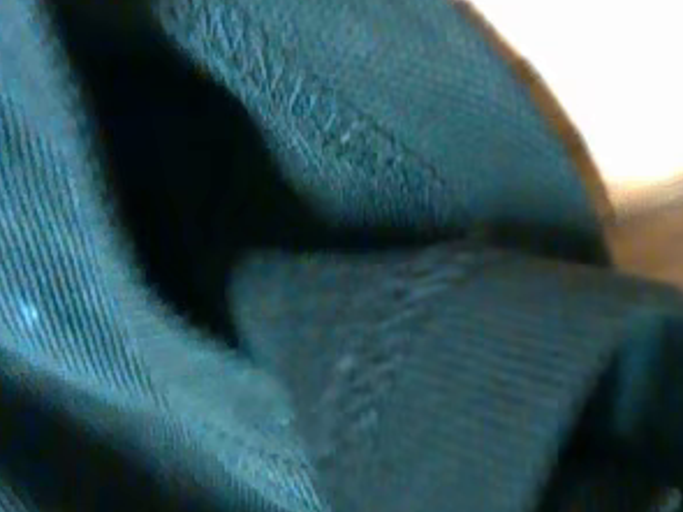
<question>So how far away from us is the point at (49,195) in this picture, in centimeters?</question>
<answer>11.1 centimeters</answer>
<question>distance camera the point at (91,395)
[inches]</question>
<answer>5.0 inches</answer>
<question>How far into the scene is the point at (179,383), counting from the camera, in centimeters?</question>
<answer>11.4 centimeters</answer>
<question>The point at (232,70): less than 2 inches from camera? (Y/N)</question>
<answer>N</answer>
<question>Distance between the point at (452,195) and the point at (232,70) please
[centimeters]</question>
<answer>3.0 centimeters</answer>
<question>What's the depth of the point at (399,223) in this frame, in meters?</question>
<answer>0.092 meters</answer>
